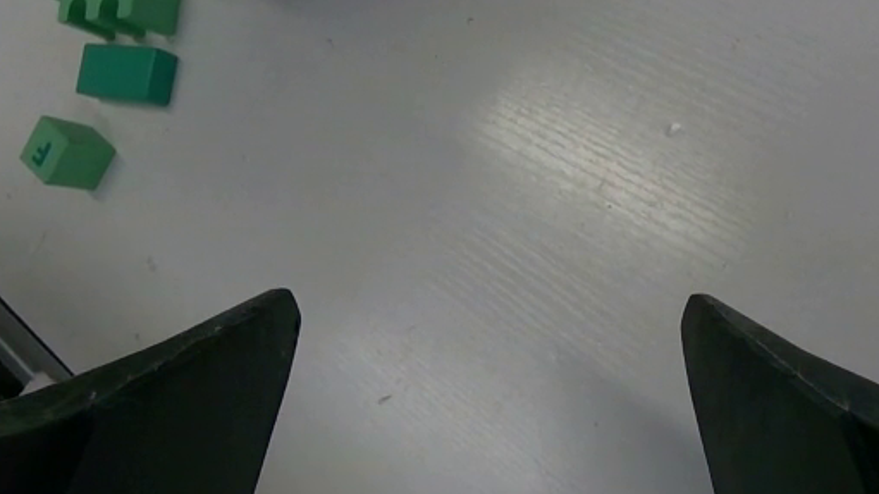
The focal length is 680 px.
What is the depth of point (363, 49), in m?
0.333
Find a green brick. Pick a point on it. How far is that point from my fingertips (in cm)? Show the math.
Where the fingertips would meet: at (485, 309), depth ≈ 14.9 cm
Green brick: at (67, 154), depth ≈ 36.8 cm
Ahead = object depth - fingertip depth = 36.8 - 14.9 = 21.9 cm
Right of the fingertips ≈ -23.9 cm
Down from the fingertips ≈ -5.7 cm
Straight-line distance = sqrt(ahead^2 + right^2 + down^2) = sqrt(21.9^2 + (-23.9)^2 + (-5.7)^2) = 32.9 cm
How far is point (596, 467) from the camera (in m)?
0.273
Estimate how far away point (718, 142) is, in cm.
26.8
